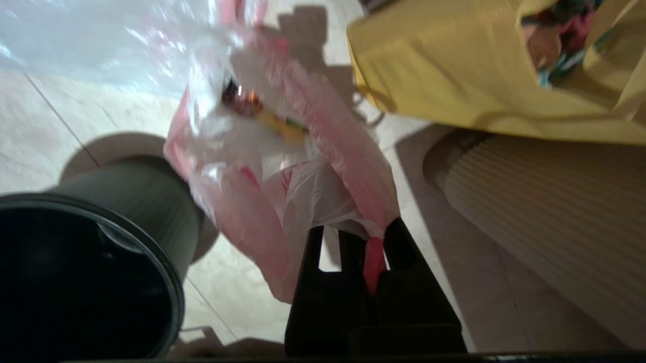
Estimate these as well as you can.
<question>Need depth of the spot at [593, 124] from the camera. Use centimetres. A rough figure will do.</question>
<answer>27 cm.</answer>
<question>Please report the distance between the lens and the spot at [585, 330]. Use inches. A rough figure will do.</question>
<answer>33 in.</answer>
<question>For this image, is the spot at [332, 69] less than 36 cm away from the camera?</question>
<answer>Nope.</answer>
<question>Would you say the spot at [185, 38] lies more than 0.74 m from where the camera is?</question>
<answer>Nope.</answer>
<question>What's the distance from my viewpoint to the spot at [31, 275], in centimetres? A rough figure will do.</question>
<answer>45 cm.</answer>
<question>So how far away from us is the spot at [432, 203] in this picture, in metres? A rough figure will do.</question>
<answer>0.69 m.</answer>
